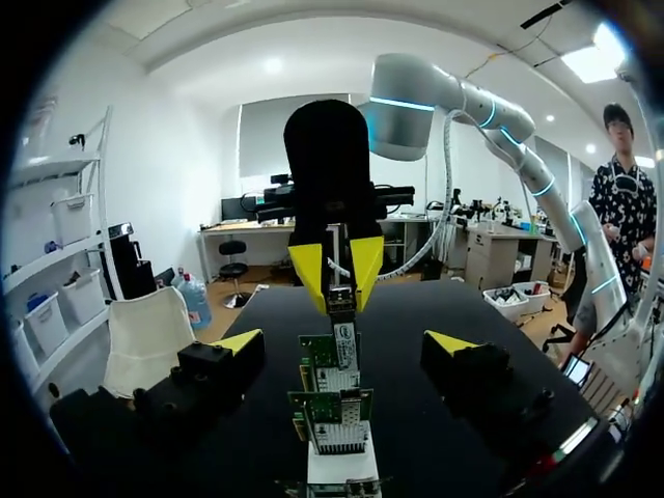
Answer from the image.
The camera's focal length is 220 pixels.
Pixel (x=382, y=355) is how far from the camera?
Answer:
37.6 cm
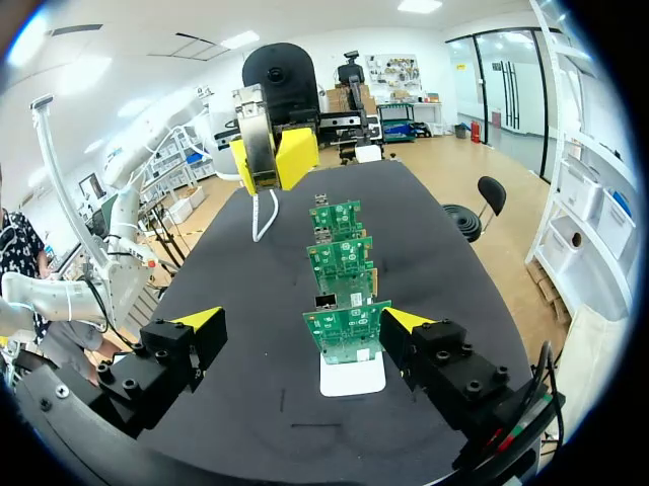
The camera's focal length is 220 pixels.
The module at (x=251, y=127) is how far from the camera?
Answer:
8.9 cm
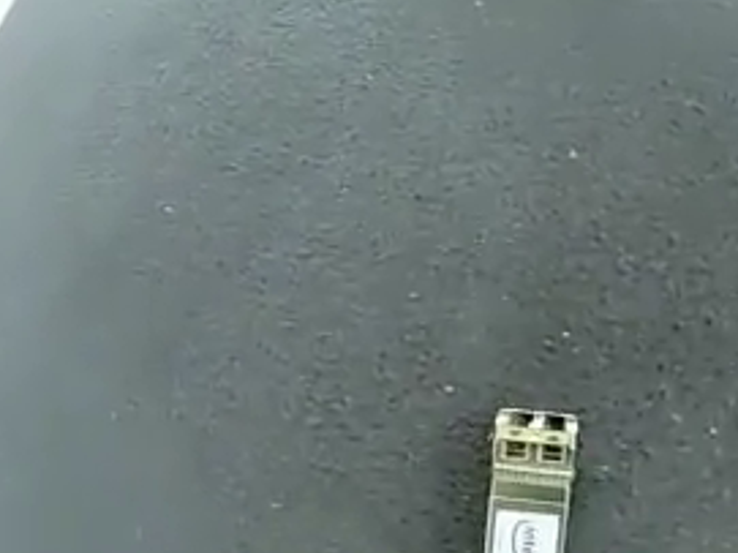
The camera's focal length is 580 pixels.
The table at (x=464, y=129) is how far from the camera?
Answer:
12.0 cm
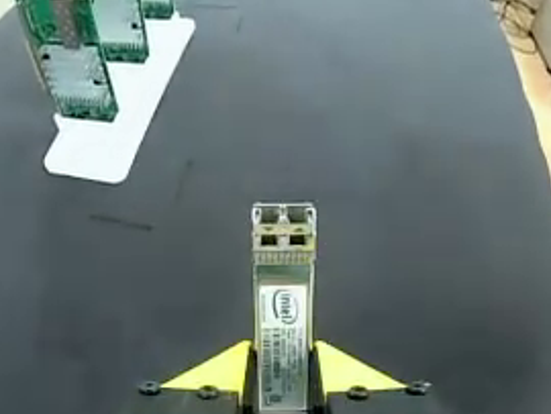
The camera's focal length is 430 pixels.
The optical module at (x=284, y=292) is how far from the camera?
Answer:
9.9 cm
